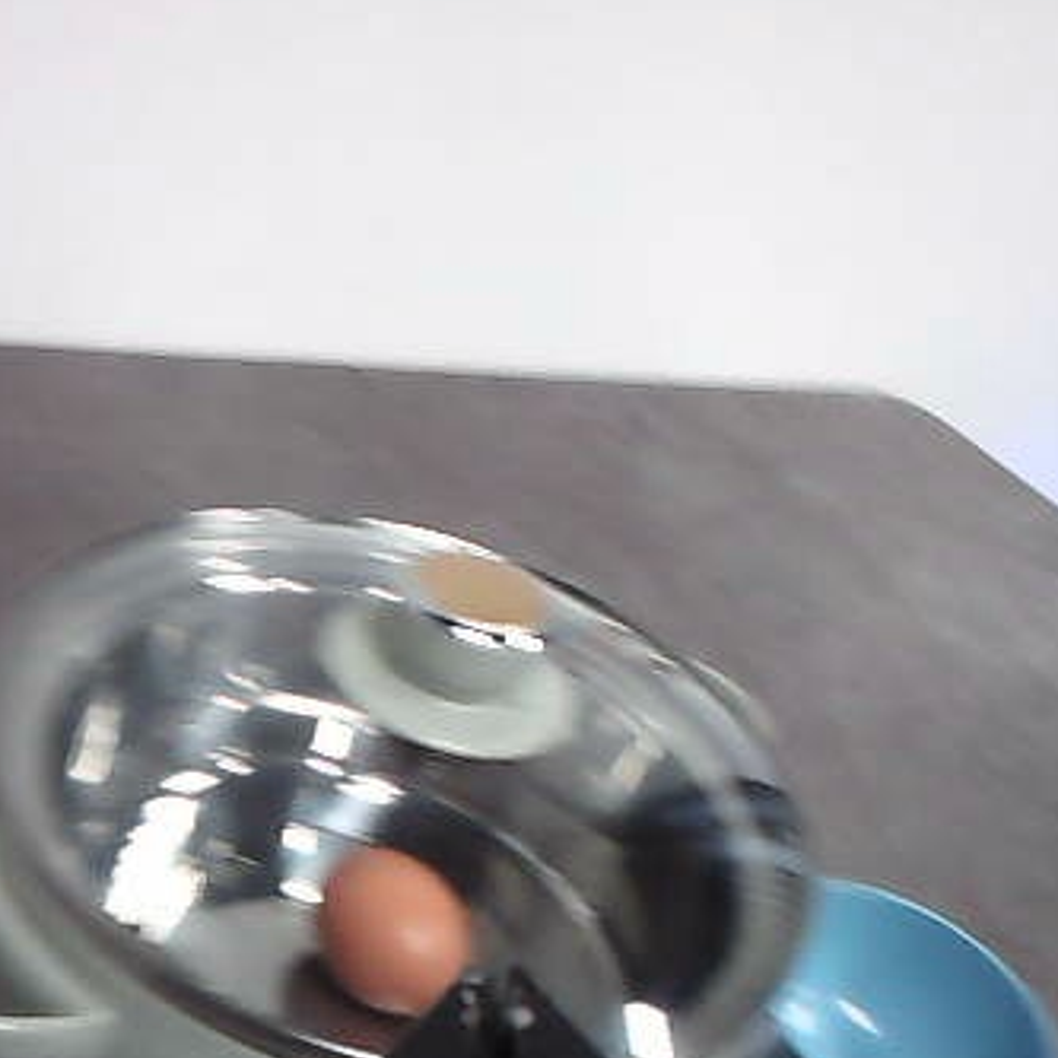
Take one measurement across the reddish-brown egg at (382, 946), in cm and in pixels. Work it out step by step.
Actual span ≈ 4.6 cm
Opposite edges: (350, 996), (433, 871)
Apparent span = √((433 - 350)² + (996 - 871)²) = 150 px
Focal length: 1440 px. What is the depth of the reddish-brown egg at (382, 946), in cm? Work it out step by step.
Depth = focal length × actual span / apparent span = 1440 × 4.6 / 150 = 44.2 cm
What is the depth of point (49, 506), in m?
0.689
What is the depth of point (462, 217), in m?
0.912
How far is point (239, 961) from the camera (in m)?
0.461
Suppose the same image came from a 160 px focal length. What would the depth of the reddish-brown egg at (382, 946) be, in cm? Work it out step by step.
Depth = focal length × actual span / apparent span = 160 × 4.6 / 150 = 4.9 cm
